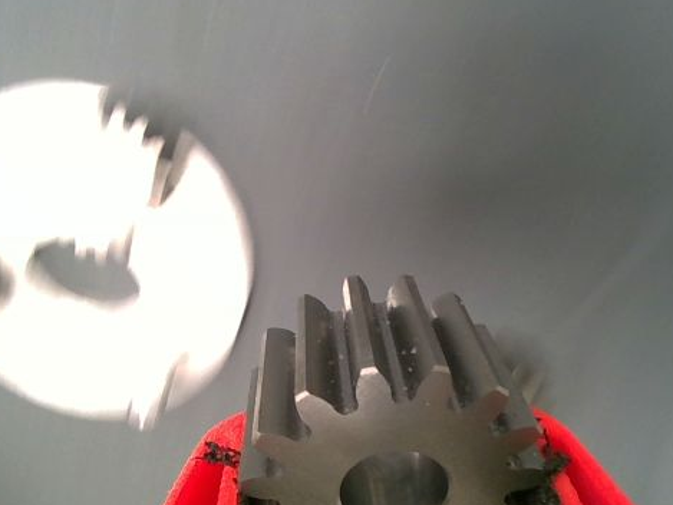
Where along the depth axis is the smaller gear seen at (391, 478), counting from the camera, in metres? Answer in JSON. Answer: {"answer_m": 0.082}
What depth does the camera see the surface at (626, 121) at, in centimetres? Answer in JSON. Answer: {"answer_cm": 21.1}
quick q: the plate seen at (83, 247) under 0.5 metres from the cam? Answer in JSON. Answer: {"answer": true}
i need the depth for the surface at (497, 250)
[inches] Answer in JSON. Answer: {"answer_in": 9.1}
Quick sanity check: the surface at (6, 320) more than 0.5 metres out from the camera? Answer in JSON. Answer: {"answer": false}
